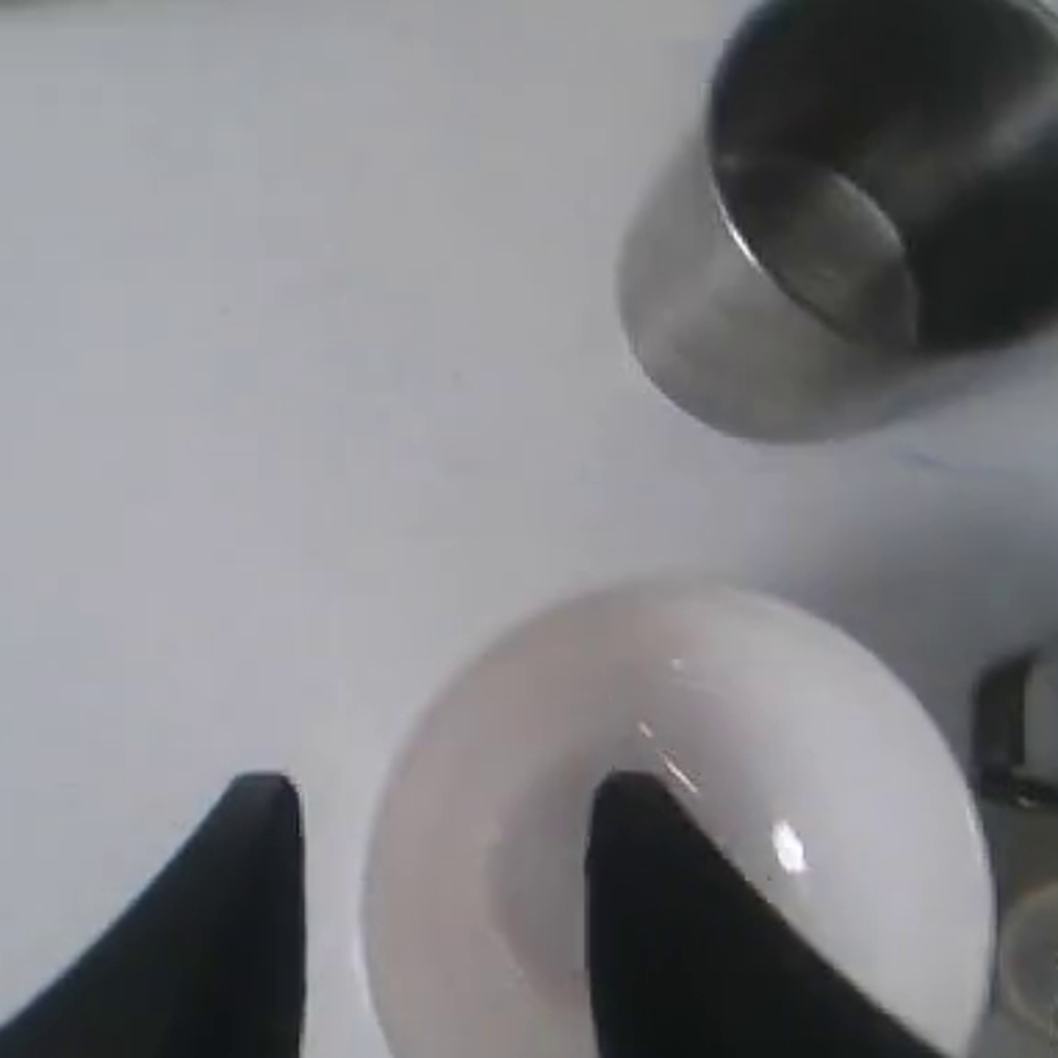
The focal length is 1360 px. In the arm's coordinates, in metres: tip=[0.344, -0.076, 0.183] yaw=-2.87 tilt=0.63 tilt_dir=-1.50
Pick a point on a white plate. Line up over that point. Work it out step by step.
White plate: at (801, 751)
Going straight down, the gripper lands at: (319, 869)
Error right in the picture ≈ 0.101 m
Error up in the picture ≈ 0.025 m
Picture right, in the arm's axes = (cos(yaw), sin(yaw)) = (cos(-2.87), sin(-2.87)) = (-0.963, -0.268)
Picture up, in the arm's axes = (-sin(yaw), cos(yaw)) = (0.268, -0.963)
Move = error right · picture right + error up · picture up = 0.101 · (-0.963, -0.268) + 0.025 · (0.268, -0.963) = (-0.091, -0.051) m
New position = tip + move = (0.344, -0.076) + (-0.091, -0.051) = (0.253, -0.127) m
Length of the move = √((-0.091)² + (-0.051)²) = 0.104 m
Already lined up (within 0.02 m)? 0.104 ≥ 0.02, so no
